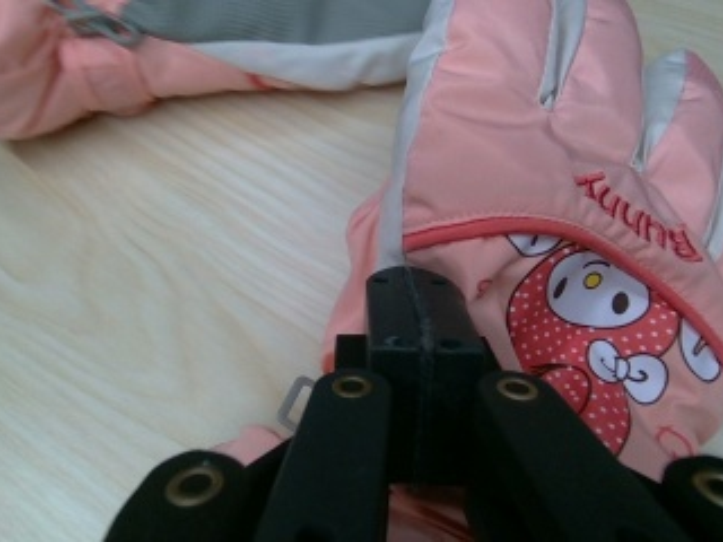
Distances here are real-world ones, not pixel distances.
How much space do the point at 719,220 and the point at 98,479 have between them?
0.168 metres

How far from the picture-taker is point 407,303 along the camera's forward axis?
0.091m

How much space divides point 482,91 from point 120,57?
0.116 m

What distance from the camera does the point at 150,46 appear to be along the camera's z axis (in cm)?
15.6

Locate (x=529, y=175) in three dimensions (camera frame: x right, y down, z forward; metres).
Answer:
(0.036, -0.021, 0.105)

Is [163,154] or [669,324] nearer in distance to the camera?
[669,324]

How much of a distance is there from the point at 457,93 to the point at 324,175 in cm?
6.2

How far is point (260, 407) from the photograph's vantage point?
0.436ft

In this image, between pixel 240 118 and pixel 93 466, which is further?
pixel 240 118

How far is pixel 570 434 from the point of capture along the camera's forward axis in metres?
0.062

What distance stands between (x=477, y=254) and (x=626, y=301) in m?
0.031

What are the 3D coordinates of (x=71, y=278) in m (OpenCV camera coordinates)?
(-0.092, 0.003, 0.153)

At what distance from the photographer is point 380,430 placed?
2.48 inches

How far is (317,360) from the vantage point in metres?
0.137

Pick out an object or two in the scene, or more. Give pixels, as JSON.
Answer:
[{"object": "pink glove", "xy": [581, 190]}]

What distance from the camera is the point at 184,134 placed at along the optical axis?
0.174 meters

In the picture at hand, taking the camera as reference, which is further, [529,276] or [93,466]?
[93,466]

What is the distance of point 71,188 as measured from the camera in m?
0.168
